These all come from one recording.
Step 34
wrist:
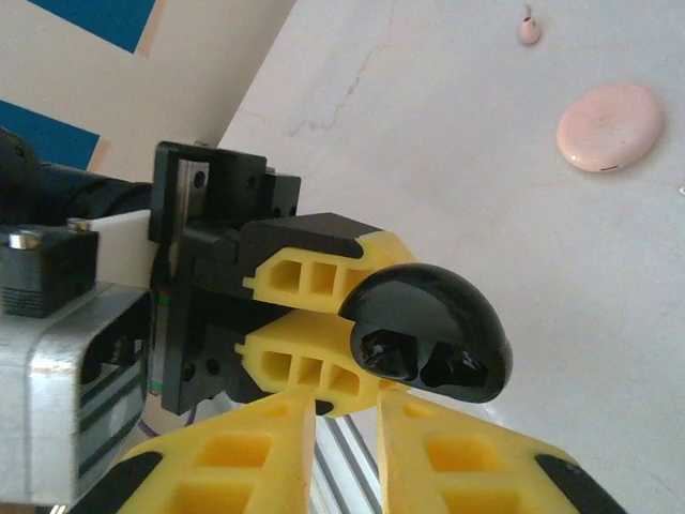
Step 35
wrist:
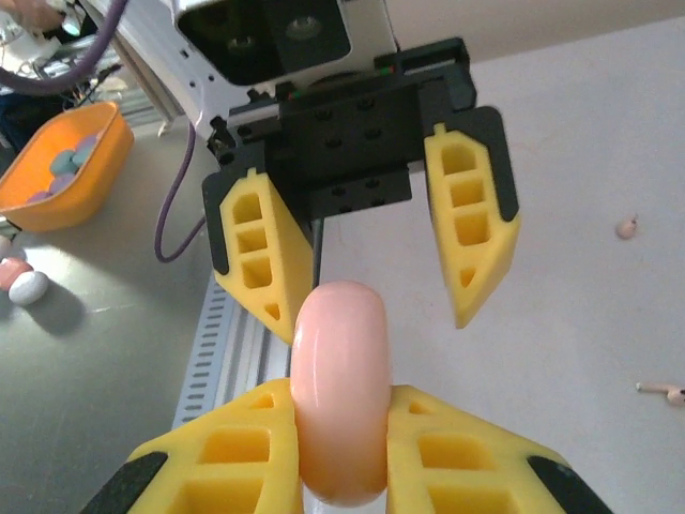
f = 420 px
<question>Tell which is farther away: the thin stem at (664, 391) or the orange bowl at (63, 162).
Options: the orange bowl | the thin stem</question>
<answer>the orange bowl</answer>
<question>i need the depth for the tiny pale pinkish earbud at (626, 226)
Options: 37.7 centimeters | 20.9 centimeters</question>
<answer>37.7 centimeters</answer>
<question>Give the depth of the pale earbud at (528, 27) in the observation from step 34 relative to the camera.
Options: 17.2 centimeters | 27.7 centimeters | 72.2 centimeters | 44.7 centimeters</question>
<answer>27.7 centimeters</answer>
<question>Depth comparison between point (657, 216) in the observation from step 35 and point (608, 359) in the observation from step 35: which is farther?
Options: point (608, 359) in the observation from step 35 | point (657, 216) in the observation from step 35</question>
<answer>point (657, 216) in the observation from step 35</answer>
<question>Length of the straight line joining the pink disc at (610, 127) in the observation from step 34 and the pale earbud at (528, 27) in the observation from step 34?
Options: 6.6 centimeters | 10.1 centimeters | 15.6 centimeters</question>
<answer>10.1 centimeters</answer>
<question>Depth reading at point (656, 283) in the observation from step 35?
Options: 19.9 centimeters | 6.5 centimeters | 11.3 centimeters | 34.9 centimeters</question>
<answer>34.9 centimeters</answer>
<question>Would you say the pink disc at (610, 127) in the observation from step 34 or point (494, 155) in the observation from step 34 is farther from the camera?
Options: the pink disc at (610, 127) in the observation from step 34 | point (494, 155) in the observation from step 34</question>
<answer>point (494, 155) in the observation from step 34</answer>
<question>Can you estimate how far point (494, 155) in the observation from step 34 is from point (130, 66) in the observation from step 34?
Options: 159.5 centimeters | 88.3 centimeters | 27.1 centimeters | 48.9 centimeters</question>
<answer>48.9 centimeters</answer>
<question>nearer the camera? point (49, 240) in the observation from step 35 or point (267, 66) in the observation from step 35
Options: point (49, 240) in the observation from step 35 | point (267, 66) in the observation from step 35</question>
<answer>point (267, 66) in the observation from step 35</answer>
